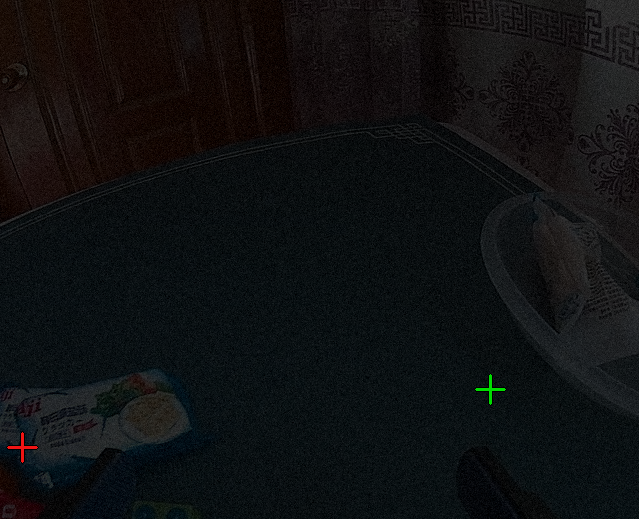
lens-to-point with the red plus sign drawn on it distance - 11.8 centimeters
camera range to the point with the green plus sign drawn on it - 19.3 centimeters
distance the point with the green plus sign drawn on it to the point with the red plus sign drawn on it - 23.4 centimeters
